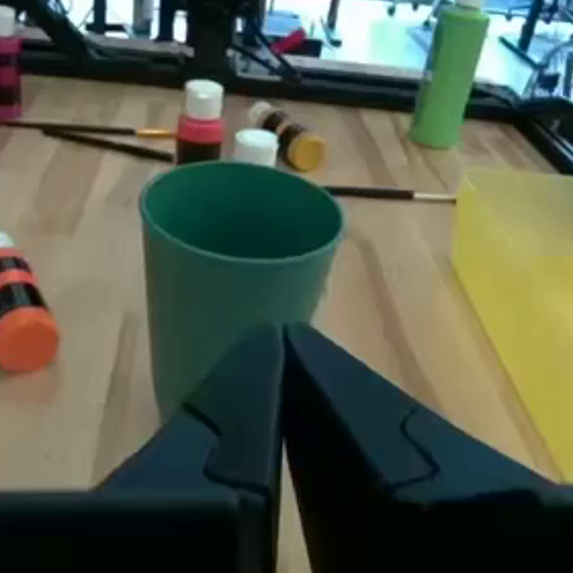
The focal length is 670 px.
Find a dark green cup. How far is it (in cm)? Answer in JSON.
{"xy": [242, 224], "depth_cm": 32.7}
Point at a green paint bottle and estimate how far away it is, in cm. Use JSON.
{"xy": [465, 23], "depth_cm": 62.3}
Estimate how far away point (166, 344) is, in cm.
28.3
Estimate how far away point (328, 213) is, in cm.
29.1
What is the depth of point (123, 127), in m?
0.643
